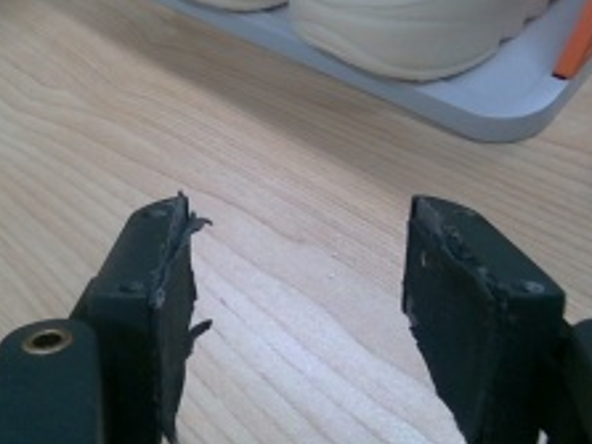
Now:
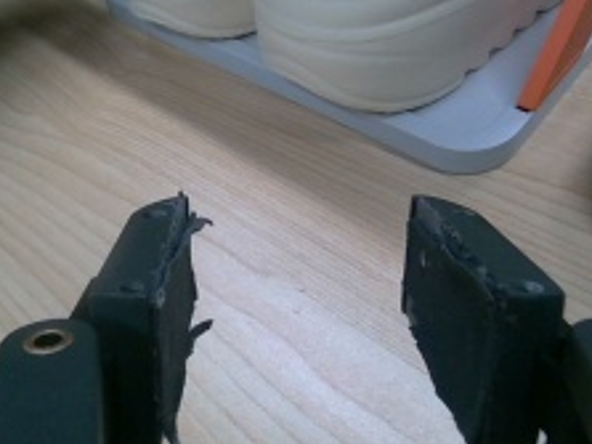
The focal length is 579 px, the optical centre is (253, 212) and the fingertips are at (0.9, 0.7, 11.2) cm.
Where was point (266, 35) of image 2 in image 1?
[298, 2]
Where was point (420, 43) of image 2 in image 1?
[455, 10]
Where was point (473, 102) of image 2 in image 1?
[509, 70]
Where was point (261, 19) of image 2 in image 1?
out of view
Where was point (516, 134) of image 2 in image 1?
[552, 102]
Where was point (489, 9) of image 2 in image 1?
out of view
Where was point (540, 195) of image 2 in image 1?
[577, 163]
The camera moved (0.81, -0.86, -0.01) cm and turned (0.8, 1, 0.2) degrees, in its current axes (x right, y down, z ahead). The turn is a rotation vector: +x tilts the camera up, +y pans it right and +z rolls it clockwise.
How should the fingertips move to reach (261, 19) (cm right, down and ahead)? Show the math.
Same point in image 1: out of view, so can't triangulate
Depth by eye ≈ 21.9 cm
Right of the camera = (x - centre x) × depth / focal length = (261 - 253) × 21.9 / 579 = 0.3 cm
Down from the camera = (y - centre y) × depth / focal length = (19 - 212) × 21.9 / 579 = -7.3 cm
From the fingertips = (right, down, depth) - fingertips = (0.3, -7.3, 21.9) - (0.9, 0.7, 11.2) = (-0.6, -8.0, 10.7) cm
Between the fingers? no
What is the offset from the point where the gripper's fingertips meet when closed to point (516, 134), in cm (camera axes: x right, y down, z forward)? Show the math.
Same point in image 1: (552, 102)
Lens distortion: small
Corrected for the turn = (552, 102) rotated by (-0.8, -1, -0.2) degrees = (538, 110)
Disparity in y = 110 - 134 = -24 px
Pixels from centre = 110 - 212 = -102 px
Depth = (focal length × move down - pixels from centre × move ahead) / disparity = (579 × (-0.86) - (-102) × (-0.01)) / (-24) = (-497.94 - 1.02) / (-24) = -498.96 / (-24) = 20.8 cm
Right of the camera = (x - centre x) × depth / focal length = (516 - 253) × 20.8 / 579 = 9.4 cm
Down from the camera = (y - centre y) × depth / focal length = (134 - 212) × 20.8 / 579 = -2.8 cm
From the fingertips = (right, down, depth) - fingertips = (9.4, -2.8, 20.8) - (0.9, 0.7, 11.2) = (8.5, -3.5, 9.6) cm
Between the fingers? no
